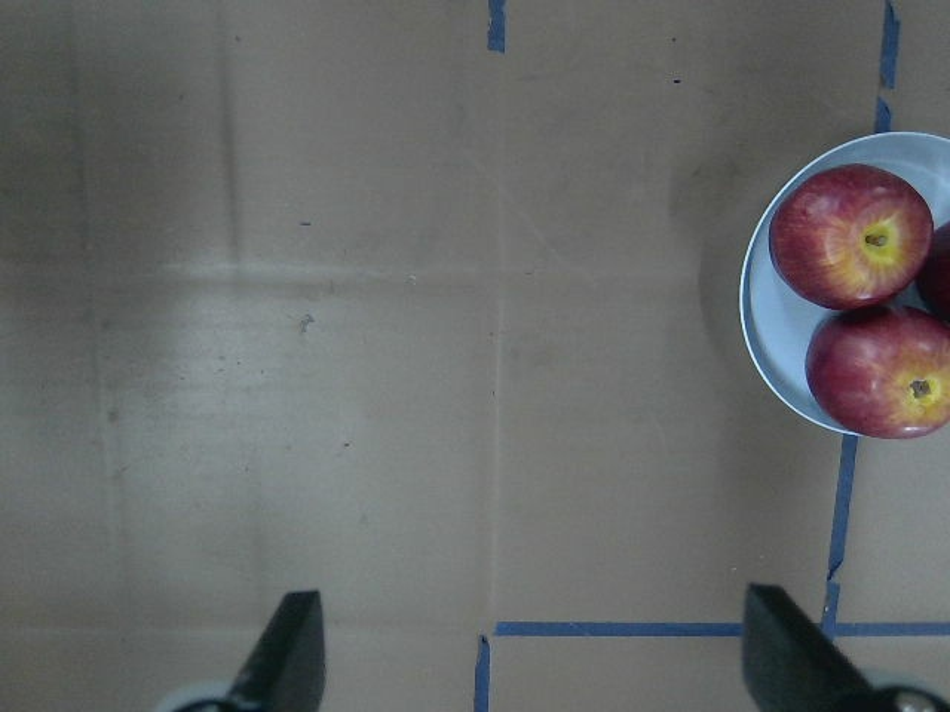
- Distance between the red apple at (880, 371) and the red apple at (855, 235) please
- About 0.078 m.
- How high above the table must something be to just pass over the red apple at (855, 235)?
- It reaches 0.072 m.
